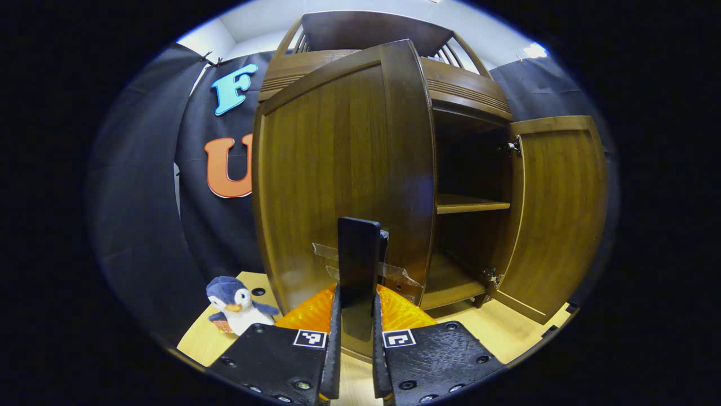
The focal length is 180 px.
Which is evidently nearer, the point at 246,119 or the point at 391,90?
the point at 391,90

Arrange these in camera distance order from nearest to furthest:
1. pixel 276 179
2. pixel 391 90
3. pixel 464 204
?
pixel 391 90
pixel 276 179
pixel 464 204

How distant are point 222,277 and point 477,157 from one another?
0.686 metres

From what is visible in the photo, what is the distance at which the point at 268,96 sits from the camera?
22.0 cm

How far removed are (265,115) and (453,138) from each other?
1.696ft

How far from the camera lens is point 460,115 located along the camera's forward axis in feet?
0.903

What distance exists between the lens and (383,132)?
137 millimetres

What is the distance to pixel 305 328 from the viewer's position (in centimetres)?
7.2

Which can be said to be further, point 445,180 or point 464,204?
point 445,180

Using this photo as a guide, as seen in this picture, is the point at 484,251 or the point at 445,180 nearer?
the point at 484,251

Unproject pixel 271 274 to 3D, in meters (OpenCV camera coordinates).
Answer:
(-0.161, 0.144, 0.281)

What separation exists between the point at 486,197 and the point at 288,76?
528mm

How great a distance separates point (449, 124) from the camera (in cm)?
34.8

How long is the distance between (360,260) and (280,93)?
265mm

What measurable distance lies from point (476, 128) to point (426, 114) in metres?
0.348

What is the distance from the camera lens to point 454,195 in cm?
47.5

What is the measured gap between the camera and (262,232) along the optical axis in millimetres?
262

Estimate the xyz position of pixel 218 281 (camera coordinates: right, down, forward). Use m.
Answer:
(-0.268, 0.165, 0.237)

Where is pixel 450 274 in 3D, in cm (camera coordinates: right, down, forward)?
(28.6, 24.3, 47.5)

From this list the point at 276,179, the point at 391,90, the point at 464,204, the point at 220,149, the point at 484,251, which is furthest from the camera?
the point at 220,149

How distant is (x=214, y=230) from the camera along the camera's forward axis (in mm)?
579

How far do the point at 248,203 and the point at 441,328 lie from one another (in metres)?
0.722

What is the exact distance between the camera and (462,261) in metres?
0.502
